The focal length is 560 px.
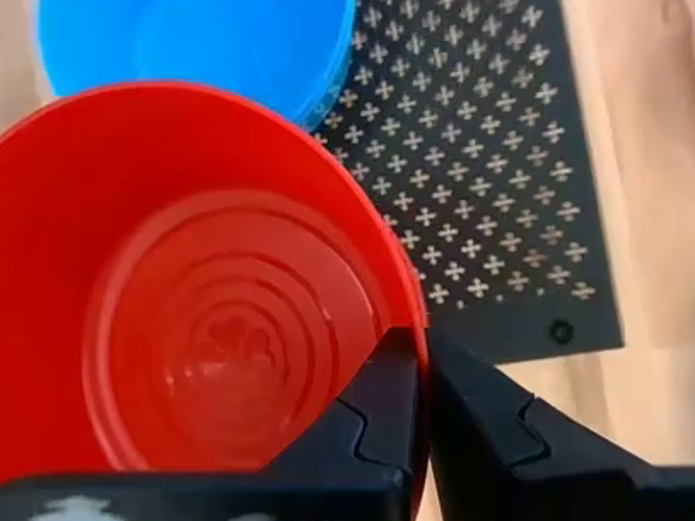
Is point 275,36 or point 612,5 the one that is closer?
point 275,36

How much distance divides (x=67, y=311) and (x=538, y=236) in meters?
0.168

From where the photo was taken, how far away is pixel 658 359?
1.077ft

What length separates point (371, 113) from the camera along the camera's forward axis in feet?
0.782

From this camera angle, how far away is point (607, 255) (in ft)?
0.701

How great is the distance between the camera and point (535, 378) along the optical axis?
34.5cm

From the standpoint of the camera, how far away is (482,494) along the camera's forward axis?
7.0 centimetres

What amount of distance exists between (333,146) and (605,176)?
0.192m

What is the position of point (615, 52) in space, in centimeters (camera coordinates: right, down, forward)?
(16.8, -13.0, 34.0)

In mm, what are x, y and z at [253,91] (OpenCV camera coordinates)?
(-38, -70, 233)

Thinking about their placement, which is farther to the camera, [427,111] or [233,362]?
[427,111]

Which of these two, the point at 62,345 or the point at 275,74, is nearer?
the point at 62,345

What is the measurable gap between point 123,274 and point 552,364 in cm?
27.0

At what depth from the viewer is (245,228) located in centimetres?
15.6

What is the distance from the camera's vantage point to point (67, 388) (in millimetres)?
157

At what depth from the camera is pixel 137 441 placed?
159 mm

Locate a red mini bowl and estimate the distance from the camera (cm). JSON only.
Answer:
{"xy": [175, 335], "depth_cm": 16.0}

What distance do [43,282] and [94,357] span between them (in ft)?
0.084
